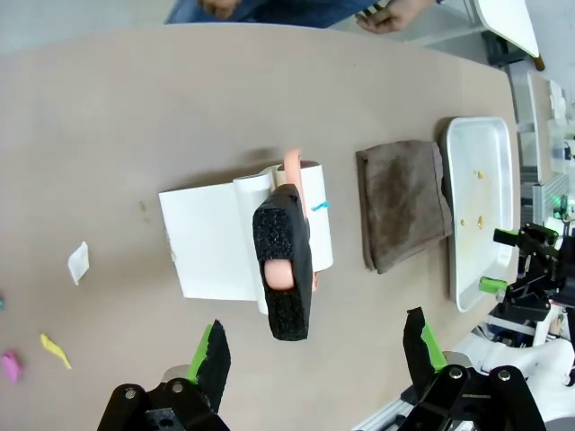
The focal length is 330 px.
- The spot at [243, 183] closer than 40 cm to the lens?
- Yes
- The roller seen at [287, 261] closer than 36 cm to the lens?
- Yes
- The spot at [470, 248] closer than 40 cm to the lens?
- No
